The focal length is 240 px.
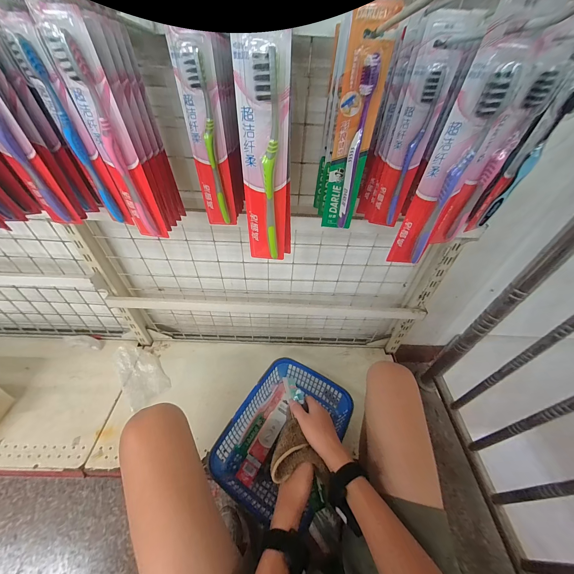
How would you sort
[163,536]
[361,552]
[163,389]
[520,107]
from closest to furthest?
1. [520,107]
2. [163,536]
3. [361,552]
4. [163,389]

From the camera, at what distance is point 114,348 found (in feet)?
2.76

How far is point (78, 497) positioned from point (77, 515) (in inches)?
1.69

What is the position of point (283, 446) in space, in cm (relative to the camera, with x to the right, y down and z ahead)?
(-0.5, 27.5, 41.9)

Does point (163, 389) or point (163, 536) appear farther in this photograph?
point (163, 389)

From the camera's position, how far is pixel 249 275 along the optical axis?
2.499 feet

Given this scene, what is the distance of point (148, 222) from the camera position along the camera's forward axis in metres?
0.30

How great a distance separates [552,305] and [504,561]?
0.72 metres

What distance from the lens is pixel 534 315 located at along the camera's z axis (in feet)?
2.77

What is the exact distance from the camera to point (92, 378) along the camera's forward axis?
77.4 centimetres

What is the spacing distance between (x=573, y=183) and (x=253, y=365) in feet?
3.06

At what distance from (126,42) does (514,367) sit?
3.084 feet

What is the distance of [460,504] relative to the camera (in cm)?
73.7

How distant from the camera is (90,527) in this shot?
0.67m

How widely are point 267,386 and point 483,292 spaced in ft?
2.46

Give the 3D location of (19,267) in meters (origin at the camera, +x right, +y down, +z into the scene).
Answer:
(-0.756, -0.054, 0.688)

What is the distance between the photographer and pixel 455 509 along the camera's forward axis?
0.73 meters

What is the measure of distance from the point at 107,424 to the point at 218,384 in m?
0.31

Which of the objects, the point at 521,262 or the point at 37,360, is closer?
the point at 521,262

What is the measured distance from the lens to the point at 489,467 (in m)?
1.69

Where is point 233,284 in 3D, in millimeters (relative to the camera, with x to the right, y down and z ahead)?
(-167, -7, 762)

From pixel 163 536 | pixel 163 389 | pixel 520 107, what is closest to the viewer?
pixel 520 107

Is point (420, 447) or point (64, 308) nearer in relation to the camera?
point (420, 447)
